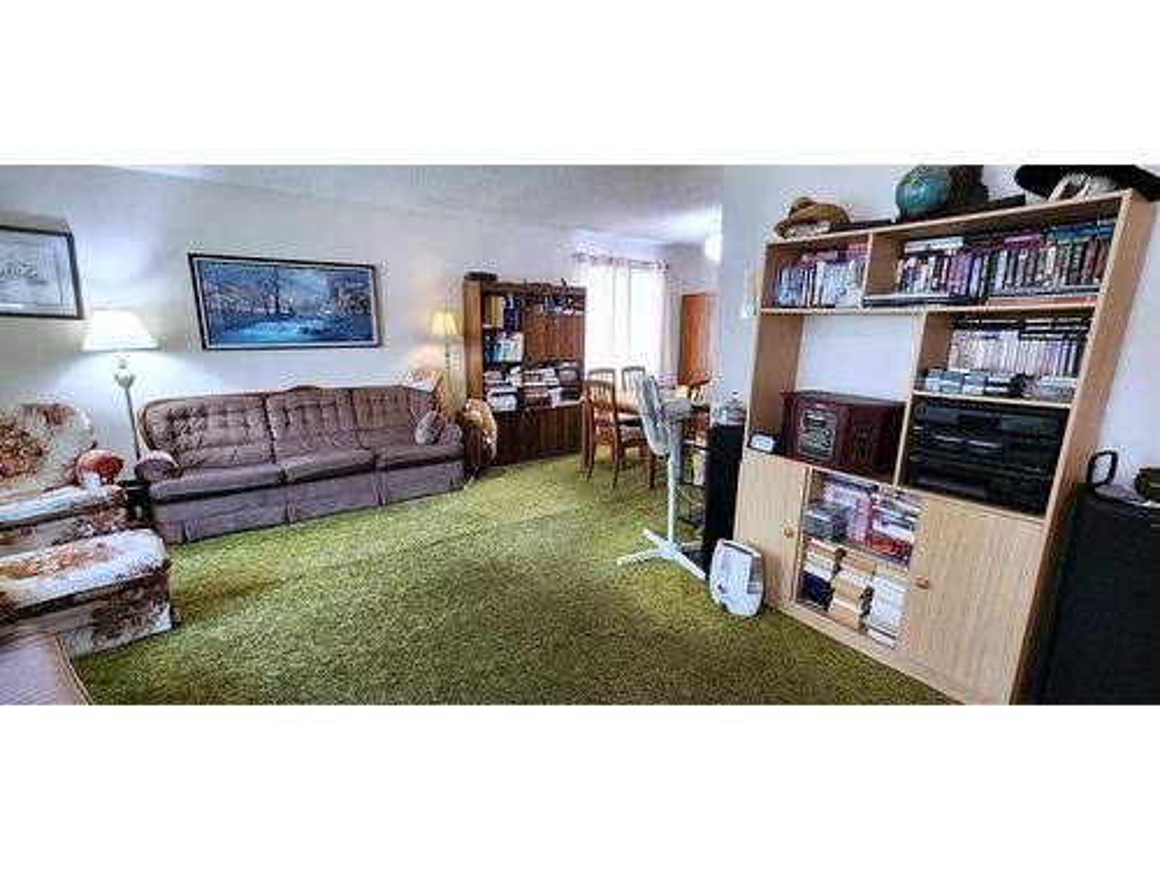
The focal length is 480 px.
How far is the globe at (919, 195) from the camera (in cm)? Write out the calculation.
Edge pixels: (894, 191), (950, 191)
Real span ≈ 18.7 cm
Span in pixels = 950 - 894 = 56 px
Depth = focal length × real span / span in pixels = 480 × 18.7 / 56 = 160.3 cm
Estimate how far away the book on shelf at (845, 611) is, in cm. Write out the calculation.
Edge pixels: (828, 608), (863, 617)
Real span ≈ 15.0 cm
Span in pixels = √((863 - 828)² + (617 - 608)²) = 36 px
Depth = focal length × real span / span in pixels = 480 × 15.0 / 36 = 200.0 cm
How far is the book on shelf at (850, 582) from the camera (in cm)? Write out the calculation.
Edge pixels: (833, 587), (872, 587)
Real span ≈ 15.9 cm
Span in pixels = 872 - 833 = 39 px
Depth = focal length × real span / span in pixels = 480 × 15.9 / 39 = 195.7 cm
